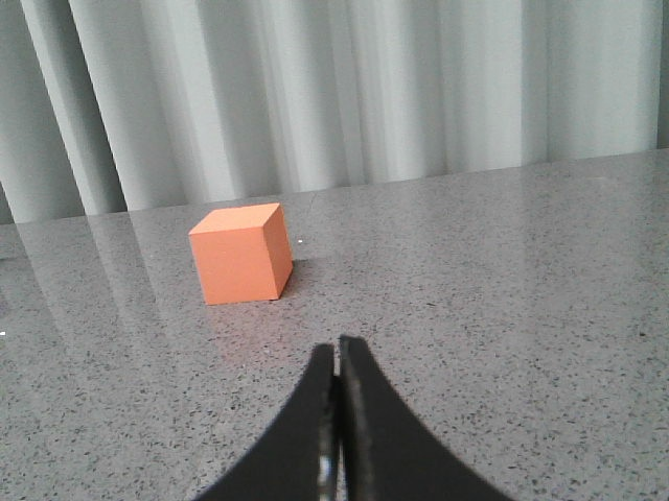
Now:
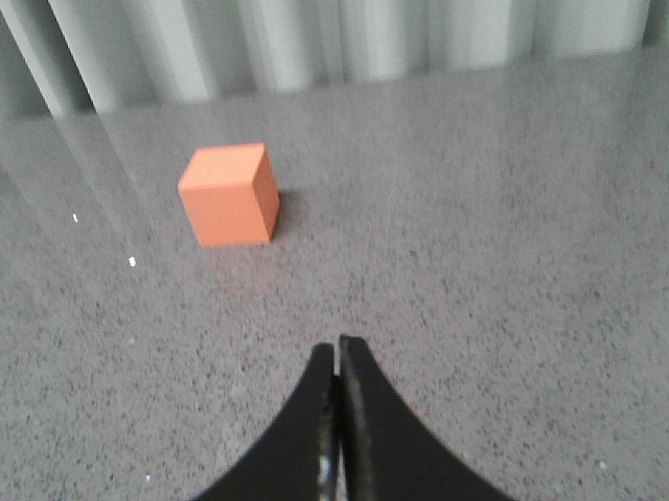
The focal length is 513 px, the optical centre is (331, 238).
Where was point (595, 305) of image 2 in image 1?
[642, 344]
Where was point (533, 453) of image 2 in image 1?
[585, 490]
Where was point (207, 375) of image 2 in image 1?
[191, 413]
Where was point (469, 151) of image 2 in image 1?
[489, 226]
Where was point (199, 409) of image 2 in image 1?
[174, 446]
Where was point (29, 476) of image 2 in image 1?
out of view
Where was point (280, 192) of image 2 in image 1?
[294, 261]
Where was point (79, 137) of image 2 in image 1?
[107, 229]
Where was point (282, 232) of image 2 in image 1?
[292, 291]
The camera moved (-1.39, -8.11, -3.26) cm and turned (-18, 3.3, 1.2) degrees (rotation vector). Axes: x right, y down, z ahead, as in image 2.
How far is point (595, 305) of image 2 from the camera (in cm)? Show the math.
Match in image 1: (642, 344)
Lens distortion: small
Without the rotation = (642, 344) rotated by (18, -3.3, -1.2) degrees = (600, 174)
Shift in y = 174 − 305 = -131 px
Pixels from centre = 174 − 238 = -64 px
Depth = (focal length × move down − pixels from centre × move ahead) ÷ shift = (513 × (-8.11) − (-64) × (-3.26)) ÷ (-131) = (-4160.43 − 208.64) ÷ (-131) = -4369.07 ÷ (-131) = 33.4 cm
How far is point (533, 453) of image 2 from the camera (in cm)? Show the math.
Match in image 1: (585, 490)
Lens distortion: small
Without the rotation = (585, 490) rotated by (18, -3.3, -1.2) degrees = (531, 304)
Shift in y = 304 − 453 = -149 px
Pixels from centre = 304 − 238 = 66 px
Depth = (focal length × move down − pixels from centre × move ahead) ÷ shift = (513 × (-8.11) − 66 × (-3.26)) ÷ (-149) = (-4160.43 − (-215.16)) ÷ (-149) = -3945.27 ÷ (-149) = 26.5 cm
